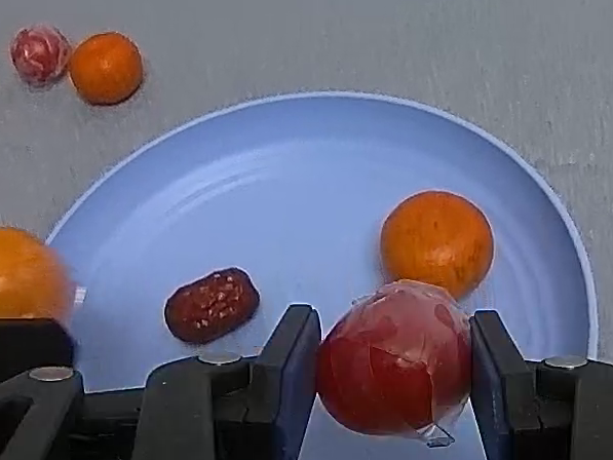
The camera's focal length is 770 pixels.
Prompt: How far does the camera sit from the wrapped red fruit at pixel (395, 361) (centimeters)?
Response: It's 12.8 cm away.

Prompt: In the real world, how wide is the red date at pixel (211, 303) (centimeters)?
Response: Somewhere near 2.2 cm.

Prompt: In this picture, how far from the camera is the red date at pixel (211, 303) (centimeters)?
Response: Roughly 25.5 cm.

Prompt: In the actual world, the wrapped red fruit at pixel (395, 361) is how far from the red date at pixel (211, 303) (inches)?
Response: The distance is about 5.6 in.

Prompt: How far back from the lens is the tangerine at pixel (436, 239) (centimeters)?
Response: It's 25.1 cm away.

